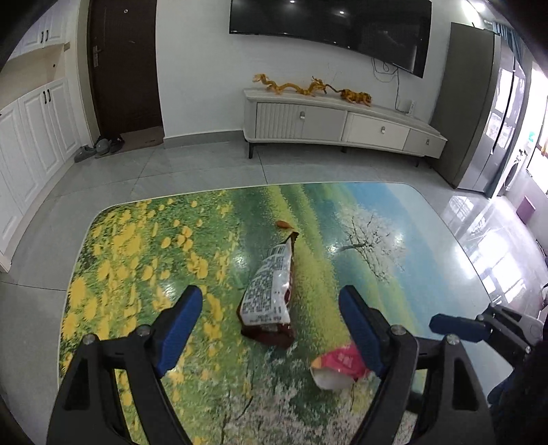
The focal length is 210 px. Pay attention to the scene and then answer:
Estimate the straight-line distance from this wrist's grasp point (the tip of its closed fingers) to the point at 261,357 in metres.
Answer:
0.072

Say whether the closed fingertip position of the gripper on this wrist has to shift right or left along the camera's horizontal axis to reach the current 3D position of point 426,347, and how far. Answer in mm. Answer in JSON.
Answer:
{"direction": "right", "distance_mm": 63}

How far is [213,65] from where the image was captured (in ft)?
3.291

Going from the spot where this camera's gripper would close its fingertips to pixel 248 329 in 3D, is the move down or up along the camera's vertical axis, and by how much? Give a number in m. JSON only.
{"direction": "down", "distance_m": 0.044}

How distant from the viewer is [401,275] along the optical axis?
21.1 cm

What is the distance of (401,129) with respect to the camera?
1.240 metres

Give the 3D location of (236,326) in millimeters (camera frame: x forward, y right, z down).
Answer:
(167, -30, 83)

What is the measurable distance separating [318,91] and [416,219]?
1.304 metres

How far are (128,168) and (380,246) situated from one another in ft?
5.152

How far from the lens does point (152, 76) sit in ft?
4.303

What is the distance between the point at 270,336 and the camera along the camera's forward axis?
15.3 centimetres

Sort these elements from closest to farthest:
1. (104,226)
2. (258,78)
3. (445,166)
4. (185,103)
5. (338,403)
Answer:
(338,403) → (104,226) → (258,78) → (185,103) → (445,166)

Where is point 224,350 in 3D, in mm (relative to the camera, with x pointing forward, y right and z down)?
(152, -39, 100)

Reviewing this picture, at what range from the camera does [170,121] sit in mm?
1246

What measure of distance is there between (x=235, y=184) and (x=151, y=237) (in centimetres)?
90.0

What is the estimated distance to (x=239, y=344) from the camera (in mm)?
157

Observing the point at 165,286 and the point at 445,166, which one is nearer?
the point at 165,286

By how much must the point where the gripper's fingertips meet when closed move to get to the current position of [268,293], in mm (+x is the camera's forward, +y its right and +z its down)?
(27, -2, 13)

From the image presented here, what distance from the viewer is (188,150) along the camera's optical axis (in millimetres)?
1355

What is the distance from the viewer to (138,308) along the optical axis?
0.544 ft

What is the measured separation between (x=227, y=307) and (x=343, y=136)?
4.589 feet

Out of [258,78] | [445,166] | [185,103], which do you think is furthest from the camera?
[445,166]

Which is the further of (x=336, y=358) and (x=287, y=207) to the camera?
(x=287, y=207)

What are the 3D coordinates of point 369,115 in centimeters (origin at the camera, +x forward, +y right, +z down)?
(115.4, 66.4, -77.8)

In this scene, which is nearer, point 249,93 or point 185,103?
point 249,93

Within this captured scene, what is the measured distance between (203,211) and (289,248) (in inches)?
5.15

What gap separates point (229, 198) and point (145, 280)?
0.499 feet
